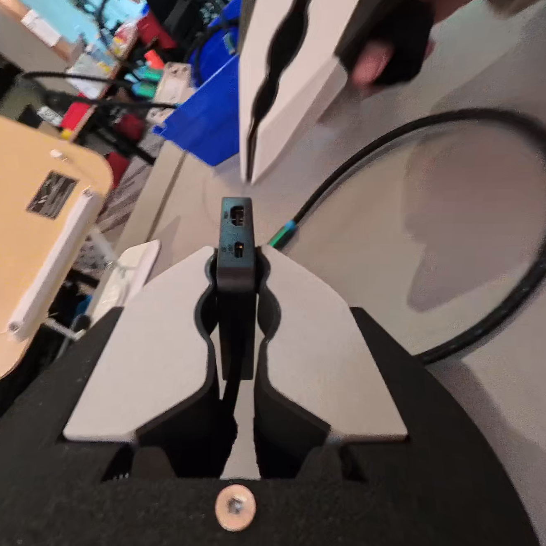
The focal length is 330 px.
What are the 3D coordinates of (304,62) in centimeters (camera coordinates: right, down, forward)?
(1.2, -9.3, 14.9)

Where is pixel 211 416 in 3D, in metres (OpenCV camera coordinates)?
(-0.015, 0.033, 0.076)

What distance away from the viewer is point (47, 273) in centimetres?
37.2

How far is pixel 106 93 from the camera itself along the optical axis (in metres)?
2.44

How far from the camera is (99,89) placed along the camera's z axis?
2387 mm

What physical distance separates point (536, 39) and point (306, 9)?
184mm

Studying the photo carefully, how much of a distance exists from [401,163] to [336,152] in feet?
0.25

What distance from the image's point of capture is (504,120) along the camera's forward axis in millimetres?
220

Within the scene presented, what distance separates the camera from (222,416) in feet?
0.38

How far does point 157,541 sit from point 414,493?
0.04 m

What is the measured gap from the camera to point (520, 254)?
0.18m

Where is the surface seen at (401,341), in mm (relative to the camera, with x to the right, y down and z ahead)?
(73, 40, 202)

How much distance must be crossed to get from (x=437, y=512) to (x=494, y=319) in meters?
0.14

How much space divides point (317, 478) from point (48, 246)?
0.46 m

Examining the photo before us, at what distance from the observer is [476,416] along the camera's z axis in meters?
0.16

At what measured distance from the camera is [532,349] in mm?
163

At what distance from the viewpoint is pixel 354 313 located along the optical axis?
0.10 meters
